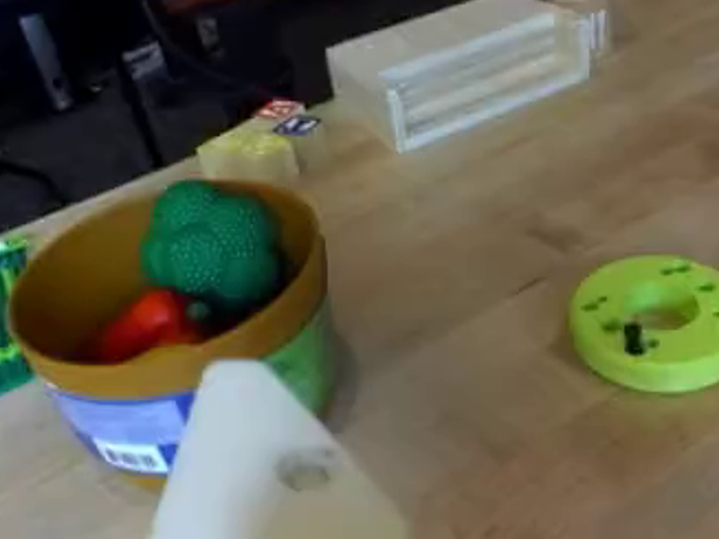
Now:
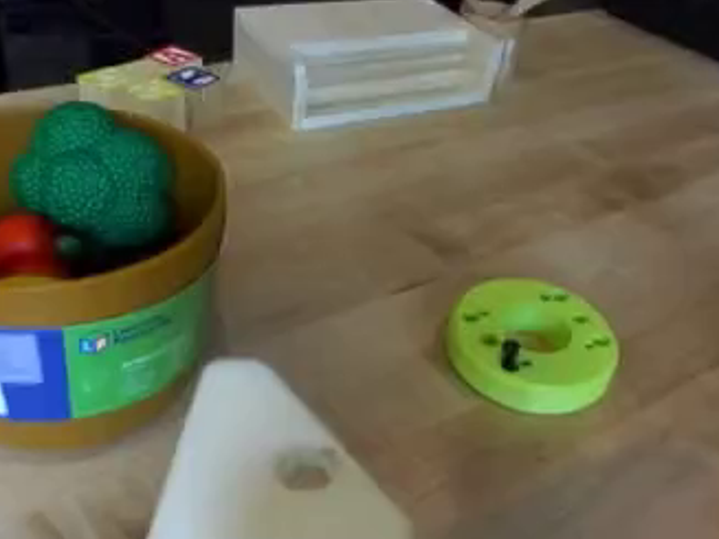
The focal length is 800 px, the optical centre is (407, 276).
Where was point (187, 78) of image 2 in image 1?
[293, 126]
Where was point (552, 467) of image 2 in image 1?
[695, 446]
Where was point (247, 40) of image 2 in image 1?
[342, 77]
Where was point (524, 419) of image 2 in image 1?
[661, 400]
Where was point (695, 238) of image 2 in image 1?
out of view
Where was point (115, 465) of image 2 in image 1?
hidden
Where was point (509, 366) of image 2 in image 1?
[634, 349]
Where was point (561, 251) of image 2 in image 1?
[682, 218]
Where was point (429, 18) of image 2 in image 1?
[513, 11]
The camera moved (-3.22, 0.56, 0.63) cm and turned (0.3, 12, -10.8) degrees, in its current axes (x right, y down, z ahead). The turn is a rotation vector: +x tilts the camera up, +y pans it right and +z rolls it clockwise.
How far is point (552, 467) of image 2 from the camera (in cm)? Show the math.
Match in image 1: (695, 446)
Lens distortion: small
Without the rotation = (695, 446) rotated by (-0.3, -12, 10.8) degrees = (483, 476)
Parallax in x = 483 − 552 = -69 px
Pixels from centre = 483 − 407 = 76 px
Depth = (focal length × move right − pixels from centre × move ahead) ÷ parallax = (800 × (-3.22) − 76 × 0.63) ÷ (-69) = (-2576 − 47.88) ÷ (-69) = -2623.88 ÷ (-69) = 38.0 cm
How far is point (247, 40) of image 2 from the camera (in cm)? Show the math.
Match in image 1: (342, 77)
Lens distortion: small
Without the rotation = (342, 77) rotated by (-0.3, -12, 10.8) degrees = (209, 49)
Parallax in x = 209 − 247 = -38 px
Pixels from centre = 209 − 407 = -198 px
Depth = (focal length × move right − pixels from centre × move ahead) ÷ parallax = (800 × (-3.22) − (-198) × 0.63) ÷ (-38) = (-2576 − (-124.74)) ÷ (-38) = -2451.26 ÷ (-38) = 64.5 cm
